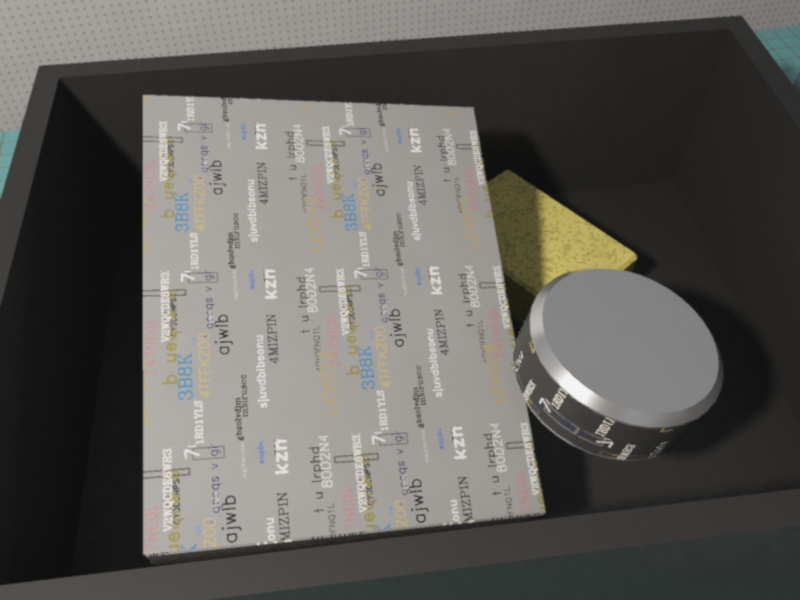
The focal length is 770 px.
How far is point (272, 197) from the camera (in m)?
0.35
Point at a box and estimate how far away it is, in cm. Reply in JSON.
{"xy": [322, 329], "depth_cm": 33.6}
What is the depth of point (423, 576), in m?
0.25
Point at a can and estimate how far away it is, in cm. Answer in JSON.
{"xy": [616, 363], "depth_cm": 31.6}
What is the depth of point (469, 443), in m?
0.33
